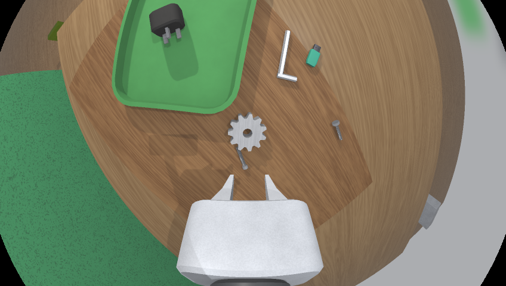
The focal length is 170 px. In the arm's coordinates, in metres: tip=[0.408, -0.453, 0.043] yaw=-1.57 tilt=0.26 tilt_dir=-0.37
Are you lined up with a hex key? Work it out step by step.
Hex key: pixel (283, 59)
Going straight down, the gripper lands at: (243, 145)
Offset right in the picture ≈ 0.063 m
Offset up in the picture ≈ 0.132 m
Picture right, in the arm's axes = (cos(yaw), sin(yaw)) = (cos(-1.57), sin(-1.57)) = (0.001, -1.000)
Picture up, in the arm's axes = (-sin(yaw), cos(yaw)) = (1.000, 0.001)
Move = offset right × picture right + offset up × picture up = 0.063 × (0.001, -1.000) + 0.132 × (1.000, 0.001) = (0.132, -0.063) m
New position = tip + move = (0.408, -0.453) + (0.132, -0.063) = (0.540, -0.516) m
Length of the move = √(0.132² + (-0.063)²) = 0.146 m
Lined up (within 0.02 m)? 0.146 ≥ 0.02, so no
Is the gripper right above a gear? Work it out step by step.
Gear: pixel (249, 137)
Going straight down, the gripper lands at: (243, 145)
Offset right in the picture ≈ 0.010 m
Offset up in the picture ≈ 0.012 m
Picture right, in the arm's axes = (cos(yaw), sin(yaw)) = (cos(-1.57), sin(-1.57)) = (0.001, -1.000)
Picture up, in the arm's axes = (-sin(yaw), cos(yaw)) = (1.000, 0.001)
Move = offset right × picture right + offset up × picture up = 0.010 × (0.001, -1.000) + 0.012 × (1.000, 0.001) = (0.012, -0.010) m
New position = tip + move = (0.408, -0.453) + (0.012, -0.010) = (0.420, -0.463) m
Length of the move = √(0.012² + (-0.010)²) = 0.016 m
Lined up (within 0.02 m)? 0.016 < 0.02, so yes
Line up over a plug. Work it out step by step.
Plug: pixel (313, 56)
Going straight down, the gripper lands at: (243, 145)
Offset right in the picture ≈ 0.114 m
Offset up in the picture ≈ 0.144 m
Picture right, in the arm's axes = (cos(yaw), sin(yaw)) = (cos(-1.57), sin(-1.57)) = (0.001, -1.000)
Picture up, in the arm's axes = (-sin(yaw), cos(yaw)) = (1.000, 0.001)
Move = offset right × picture right + offset up × picture up = 0.114 × (0.001, -1.000) + 0.144 × (1.000, 0.001) = (0.144, -0.114) m
New position = tip + move = (0.408, -0.453) + (0.144, -0.114) = (0.552, -0.567) m
Length of the move = √(0.144² + (-0.114)²) = 0.184 m
Lined up already (within 0.02 m)? 0.184 ≥ 0.02, so no
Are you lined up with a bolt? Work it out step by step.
Bolt: pixel (241, 158)
Going straight down, the gripper lands at: (243, 145)
Offset right in the picture ≈ -0.002 m
Offset up in the picture ≈ -0.029 m
Picture right, in the arm's axes = (cos(yaw), sin(yaw)) = (cos(-1.57), sin(-1.57)) = (0.001, -1.000)
Picture up, in the arm's axes = (-sin(yaw), cos(yaw)) = (1.000, 0.001)
Move = offset right × picture right + offset up × picture up = -0.002 × (0.001, -1.000) + (-0.029) × (1.000, 0.001) = (-0.029, 0.002) m
New position = tip + move = (0.408, -0.453) + (-0.029, 0.002) = (0.379, -0.451) m
Length of the move = √((-0.029)² + 0.002²) = 0.029 m
Lined up (within 0.02 m)? 0.029 ≥ 0.02, so no
